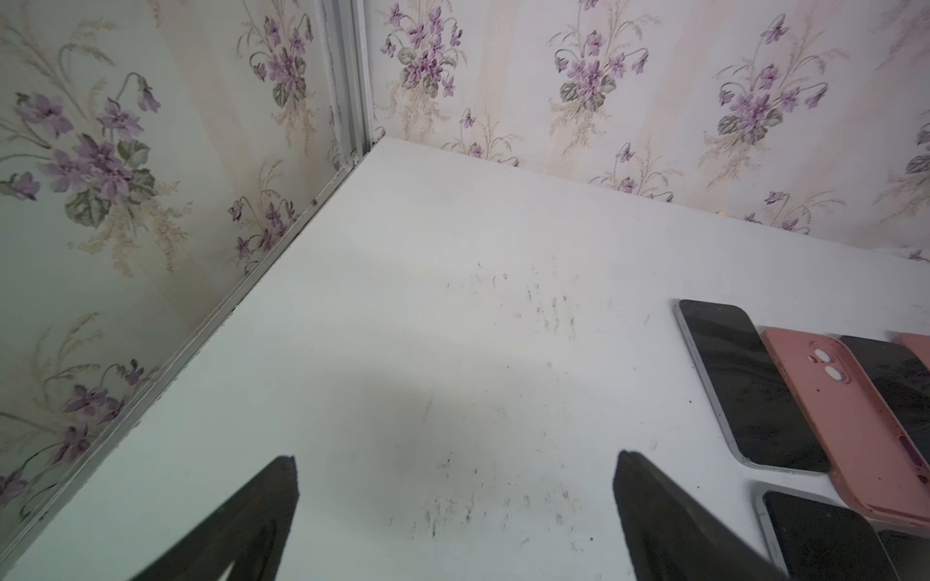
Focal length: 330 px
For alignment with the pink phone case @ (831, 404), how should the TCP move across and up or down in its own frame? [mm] right 322 mm; down 124 mm
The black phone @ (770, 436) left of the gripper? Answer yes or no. no
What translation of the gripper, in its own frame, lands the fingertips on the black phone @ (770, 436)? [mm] right 241 mm; down 122 mm; forward 113 mm
